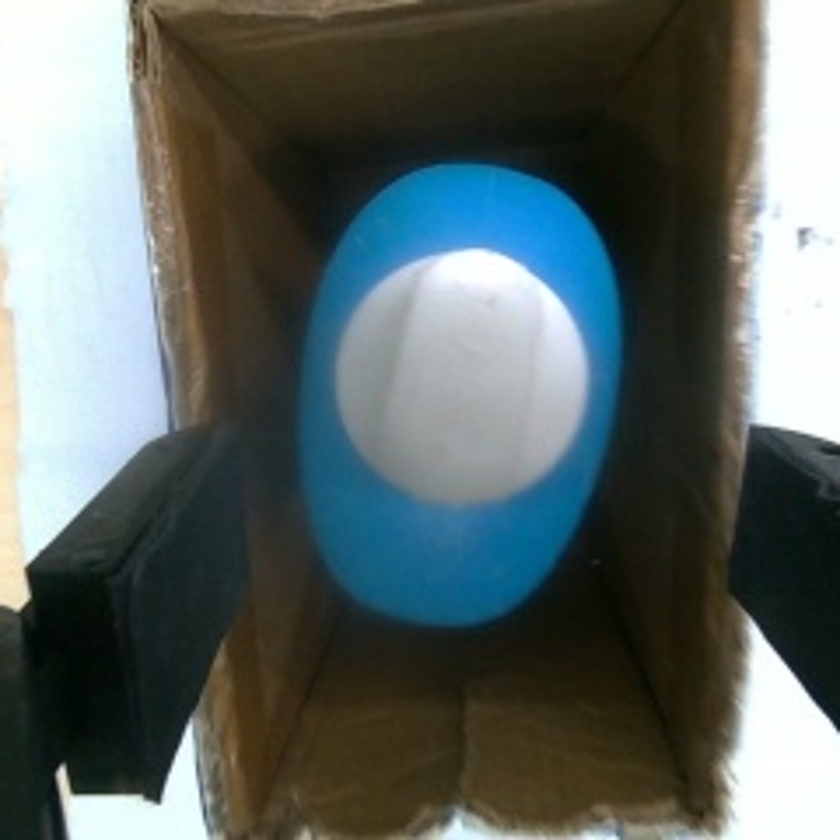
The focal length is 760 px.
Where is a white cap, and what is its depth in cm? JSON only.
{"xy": [463, 376], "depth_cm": 9.2}
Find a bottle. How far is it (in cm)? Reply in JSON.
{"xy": [390, 526], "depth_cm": 12.6}
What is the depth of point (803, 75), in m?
0.269
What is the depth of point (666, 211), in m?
0.153
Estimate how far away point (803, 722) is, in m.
0.300
